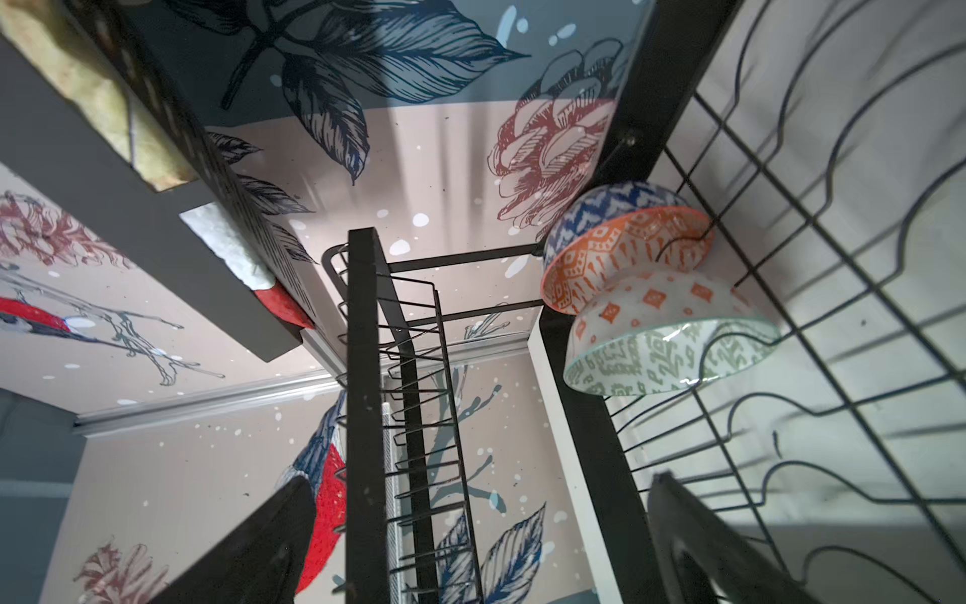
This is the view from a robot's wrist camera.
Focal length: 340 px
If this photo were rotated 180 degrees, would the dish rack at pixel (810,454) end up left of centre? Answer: yes
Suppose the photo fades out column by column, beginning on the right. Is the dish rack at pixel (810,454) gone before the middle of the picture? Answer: yes
